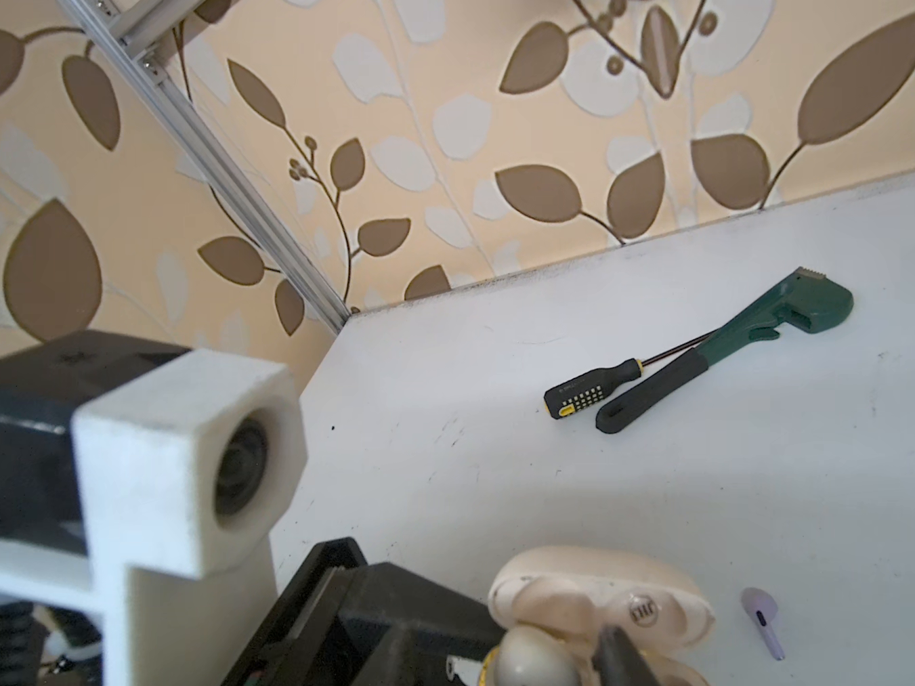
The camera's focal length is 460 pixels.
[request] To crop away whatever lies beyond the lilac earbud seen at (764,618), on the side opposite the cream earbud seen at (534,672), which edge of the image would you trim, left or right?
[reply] Right.
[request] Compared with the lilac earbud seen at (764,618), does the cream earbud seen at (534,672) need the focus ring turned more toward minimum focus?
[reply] Yes.
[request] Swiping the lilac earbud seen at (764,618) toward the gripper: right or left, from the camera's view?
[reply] Left.
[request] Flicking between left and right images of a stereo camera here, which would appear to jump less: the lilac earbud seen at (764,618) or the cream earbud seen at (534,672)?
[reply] The lilac earbud.
